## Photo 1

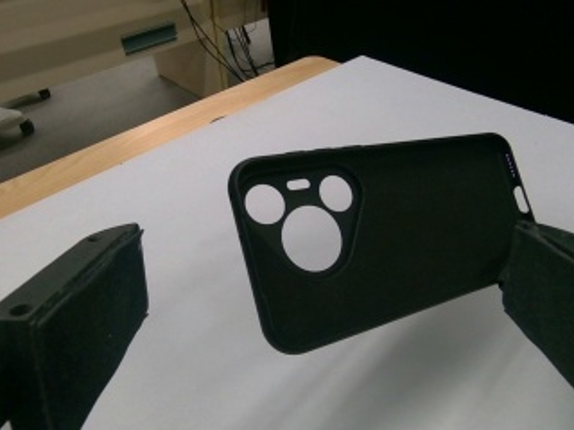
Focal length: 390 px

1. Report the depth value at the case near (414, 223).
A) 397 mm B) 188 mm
B
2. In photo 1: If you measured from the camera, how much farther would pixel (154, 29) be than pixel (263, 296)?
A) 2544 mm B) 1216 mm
B
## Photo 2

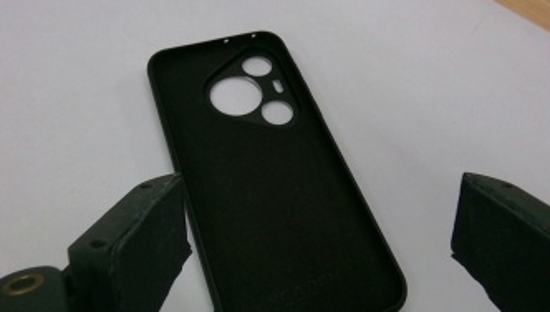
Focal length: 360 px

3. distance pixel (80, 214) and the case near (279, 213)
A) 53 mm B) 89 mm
B
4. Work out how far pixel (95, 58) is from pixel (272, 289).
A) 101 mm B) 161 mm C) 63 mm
B
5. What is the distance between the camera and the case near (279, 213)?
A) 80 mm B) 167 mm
B
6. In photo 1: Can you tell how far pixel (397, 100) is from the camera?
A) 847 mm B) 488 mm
B
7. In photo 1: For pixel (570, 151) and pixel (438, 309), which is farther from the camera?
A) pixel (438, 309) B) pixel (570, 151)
B
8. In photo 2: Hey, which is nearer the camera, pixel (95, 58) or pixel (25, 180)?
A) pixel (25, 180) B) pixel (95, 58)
A
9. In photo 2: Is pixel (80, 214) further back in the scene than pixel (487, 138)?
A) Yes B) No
B
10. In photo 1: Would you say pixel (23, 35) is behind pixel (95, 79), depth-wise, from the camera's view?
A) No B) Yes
A
